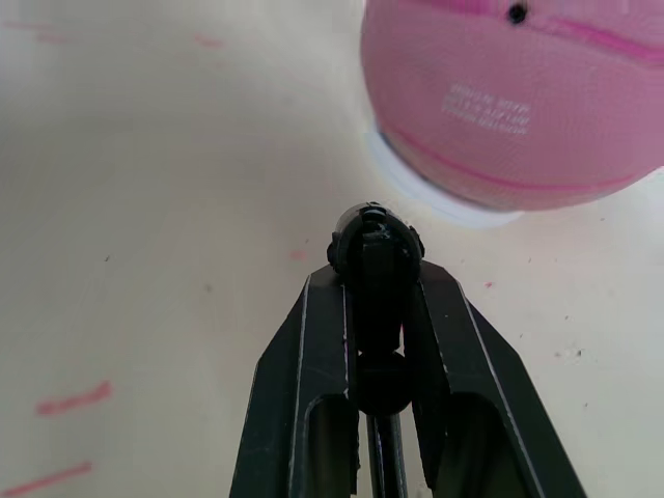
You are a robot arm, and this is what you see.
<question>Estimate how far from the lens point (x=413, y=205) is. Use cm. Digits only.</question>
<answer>22.9</answer>
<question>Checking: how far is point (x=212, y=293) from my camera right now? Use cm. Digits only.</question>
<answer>15.9</answer>
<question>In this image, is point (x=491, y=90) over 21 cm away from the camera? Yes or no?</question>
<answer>no</answer>
